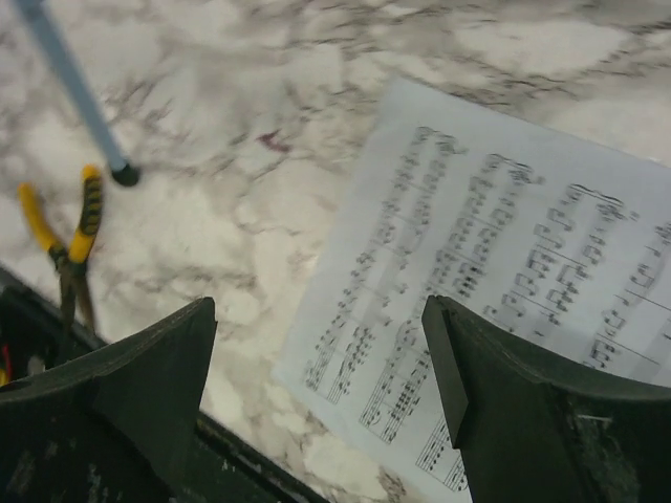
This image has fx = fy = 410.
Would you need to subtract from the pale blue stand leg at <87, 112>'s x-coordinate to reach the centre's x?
No.
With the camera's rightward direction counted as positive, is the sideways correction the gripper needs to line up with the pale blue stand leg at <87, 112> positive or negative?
Negative.
